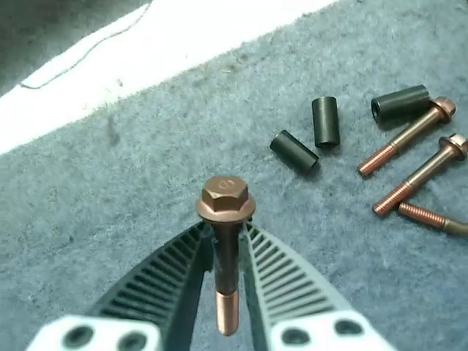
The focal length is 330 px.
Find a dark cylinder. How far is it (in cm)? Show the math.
Pixel: (324, 106)
Edges: (323, 96), (327, 147)
Apparent span = sqrt((327 - 323)^2 + (147 - 96)^2) = 51 px
Real span ≈ 3.6 cm
Depth = focal length * real span / apparent span = 330 * 3.6 / 51 = 23.3 cm
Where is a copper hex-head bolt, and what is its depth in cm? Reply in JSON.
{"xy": [442, 109], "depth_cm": 22.1}
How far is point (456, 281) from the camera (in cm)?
21.6
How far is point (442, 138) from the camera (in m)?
0.224
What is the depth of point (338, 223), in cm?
23.8
